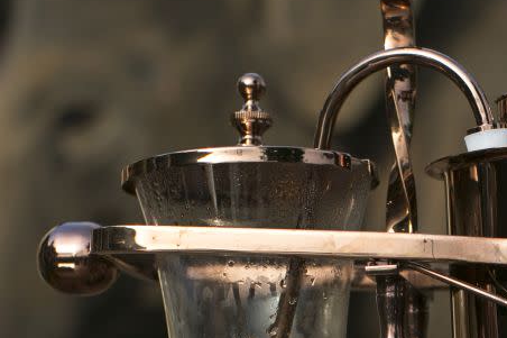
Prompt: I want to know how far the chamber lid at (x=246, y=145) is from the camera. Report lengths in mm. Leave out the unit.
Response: 1182

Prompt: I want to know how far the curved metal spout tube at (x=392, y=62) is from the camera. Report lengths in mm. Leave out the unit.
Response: 1226

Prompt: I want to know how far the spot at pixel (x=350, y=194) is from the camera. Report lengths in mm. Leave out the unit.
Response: 1190

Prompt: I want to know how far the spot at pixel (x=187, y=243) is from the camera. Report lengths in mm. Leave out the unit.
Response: 1134

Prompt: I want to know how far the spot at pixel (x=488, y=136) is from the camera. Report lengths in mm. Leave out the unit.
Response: 1181

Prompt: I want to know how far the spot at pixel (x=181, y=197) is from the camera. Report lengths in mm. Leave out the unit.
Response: 1168

